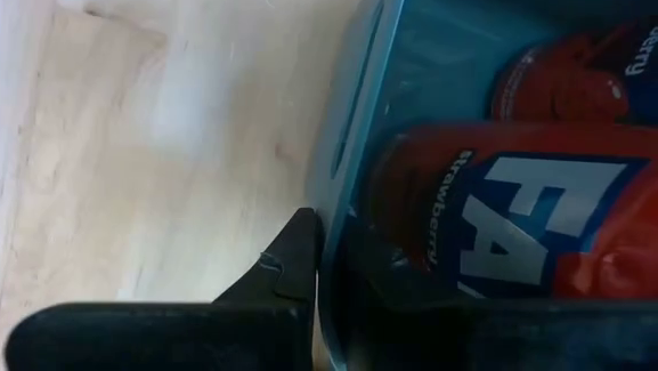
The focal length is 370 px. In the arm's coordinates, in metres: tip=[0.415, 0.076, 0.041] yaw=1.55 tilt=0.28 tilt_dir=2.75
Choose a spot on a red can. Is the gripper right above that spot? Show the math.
Red can: at (521, 228)
Spot straight below the gripper: (303, 194)
Error right in the picture ≈ 0.035 m
Error up in the picture ≈ 0.009 m, after correcting for the viewing angle (in raw pixels, the point is below the landing spot)
Picture right, in the arm's axes = (cos(yaw), sin(yaw)) = (cos(1.55), sin(1.55)) = (0.021, 1.000)
Picture up, in the arm's axes = (-sin(yaw), cos(yaw)) = (-1.000, 0.021)
Move = error right · picture right + error up · picture up = 0.035 · (0.021, 1.000) + 0.009 · (-1.000, 0.021) = (-0.008, 0.035) m
New position = tip + move = (0.415, 0.076) + (-0.008, 0.035) = (0.407, 0.111) m
Length of the move = √((-0.008)² + 0.035²) = 0.036 m
Lined up (within 0.02 m)? 0.036 ≥ 0.02, so no
